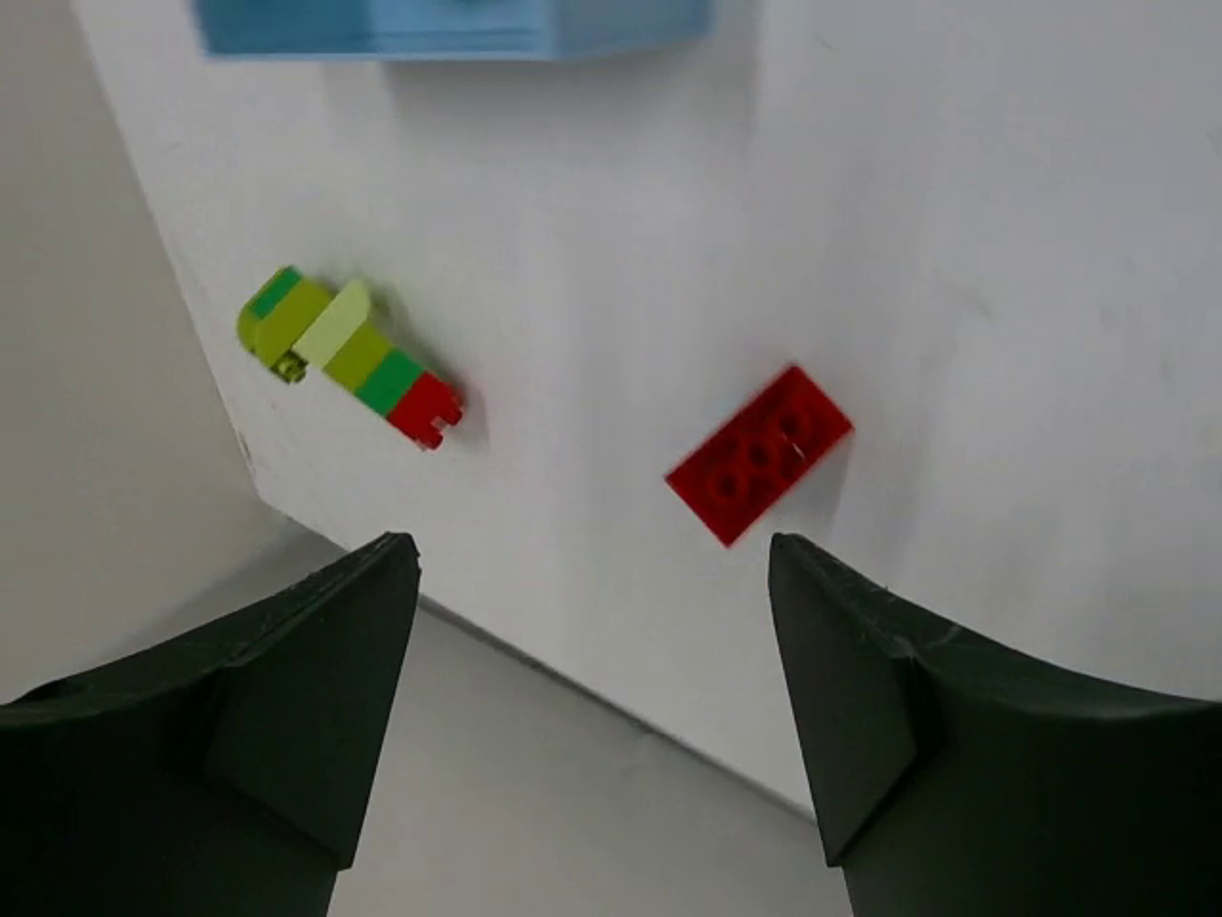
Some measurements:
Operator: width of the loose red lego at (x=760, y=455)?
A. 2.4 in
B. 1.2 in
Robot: B.
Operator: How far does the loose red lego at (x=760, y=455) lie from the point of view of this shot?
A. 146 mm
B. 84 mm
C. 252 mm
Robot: C.
